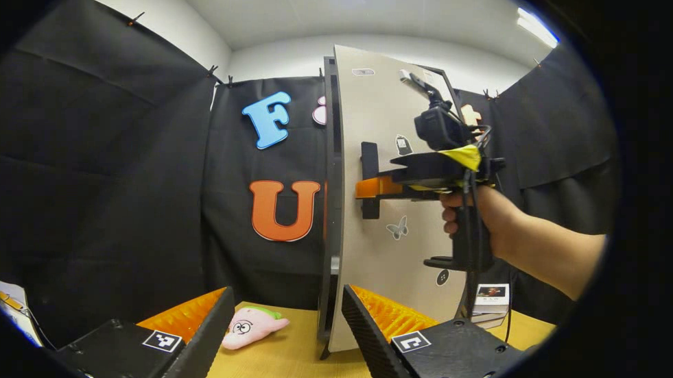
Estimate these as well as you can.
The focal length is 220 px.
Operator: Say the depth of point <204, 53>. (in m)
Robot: The camera is 1.370 m from point <204, 53>.
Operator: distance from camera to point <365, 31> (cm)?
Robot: Roughly 174.9 cm.
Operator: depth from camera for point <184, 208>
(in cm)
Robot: Around 78.7 cm.
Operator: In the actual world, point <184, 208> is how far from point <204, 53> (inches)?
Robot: Around 68.0 in, point to point.
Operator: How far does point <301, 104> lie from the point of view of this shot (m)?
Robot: 1.087 m from the camera.
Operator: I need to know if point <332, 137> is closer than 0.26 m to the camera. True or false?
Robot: false
